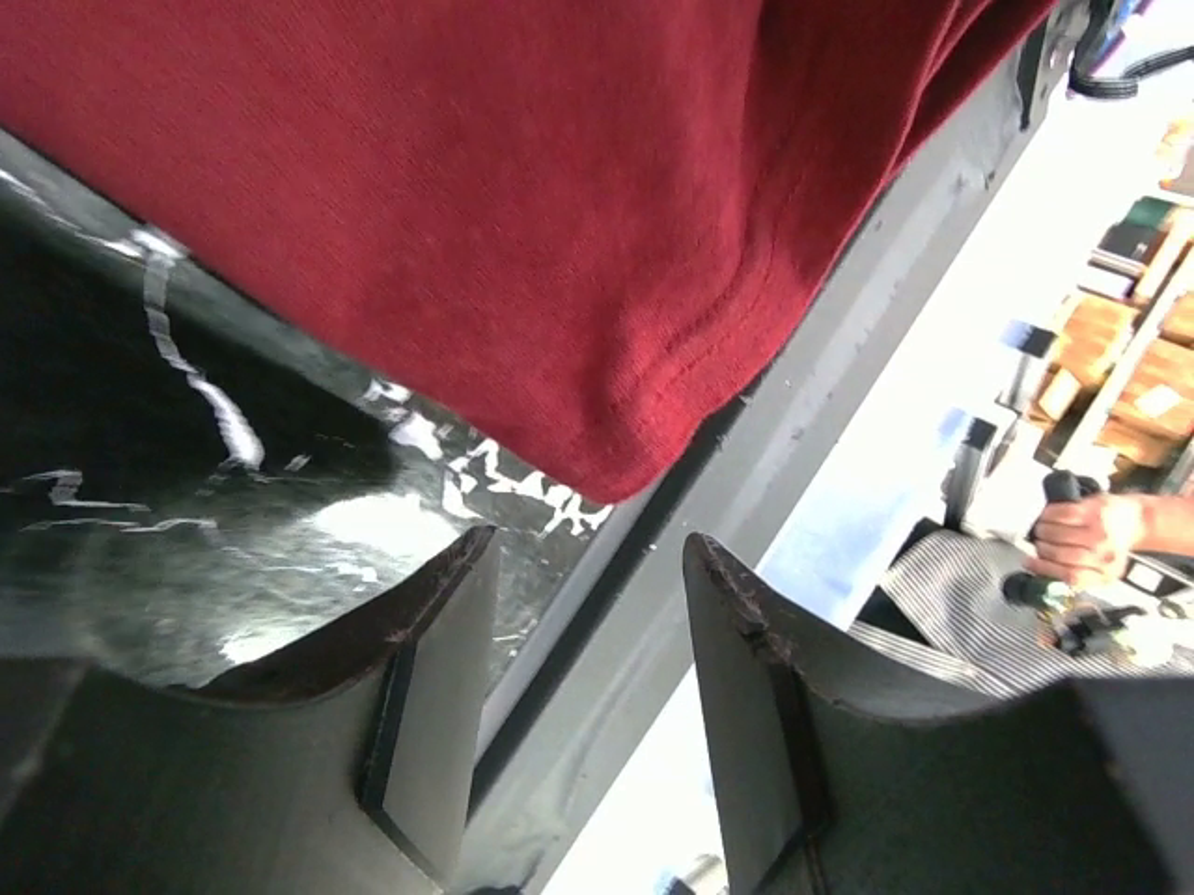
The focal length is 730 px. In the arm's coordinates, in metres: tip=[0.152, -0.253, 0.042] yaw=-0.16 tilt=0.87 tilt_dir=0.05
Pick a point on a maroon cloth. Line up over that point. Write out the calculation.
Maroon cloth: pixel (566, 213)
Going straight down, the gripper lands at: (479, 475)
Gap right in the picture: about 0.009 m
Gap up in the picture: about 0.065 m
Picture right, in the arm's axes = (cos(yaw), sin(yaw)) = (cos(-0.16), sin(-0.16)) = (0.987, -0.159)
Picture up, in the arm's axes = (-sin(yaw), cos(yaw)) = (0.159, 0.987)
Move = gap right * picture right + gap up * picture up = 0.009 * (0.987, -0.159) + 0.065 * (0.159, 0.987) = (0.019, 0.063) m
Target = tip + move = (0.152, -0.253) + (0.019, 0.063) = (0.171, -0.190) m
Distance to move = sqrt(0.019^2 + 0.063^2) = 0.066 m
Lined up already (within 0.02 m)? 0.066 >= 0.02, so no
